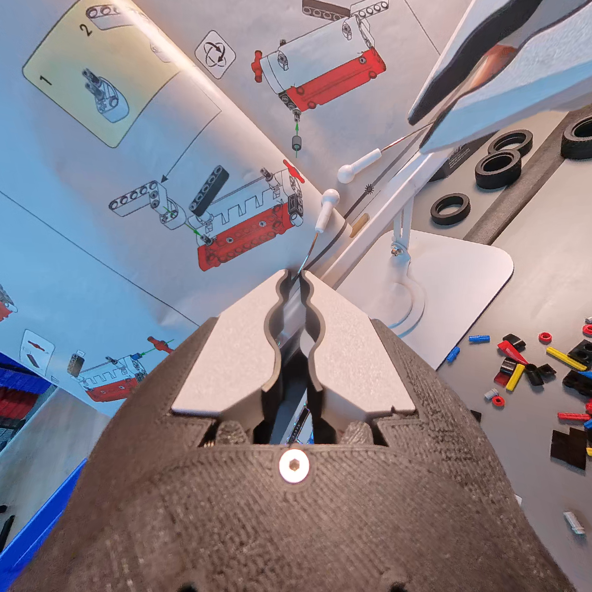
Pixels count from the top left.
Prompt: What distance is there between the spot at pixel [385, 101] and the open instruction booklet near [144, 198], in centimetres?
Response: 15.0

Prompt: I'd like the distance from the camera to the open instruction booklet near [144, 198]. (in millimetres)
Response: 118

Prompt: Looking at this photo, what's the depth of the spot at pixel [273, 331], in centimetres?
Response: 10.5

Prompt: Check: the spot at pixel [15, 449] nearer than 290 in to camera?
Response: yes

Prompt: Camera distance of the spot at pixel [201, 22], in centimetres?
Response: 12.5

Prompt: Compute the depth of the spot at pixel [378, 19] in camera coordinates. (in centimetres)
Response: 14.4

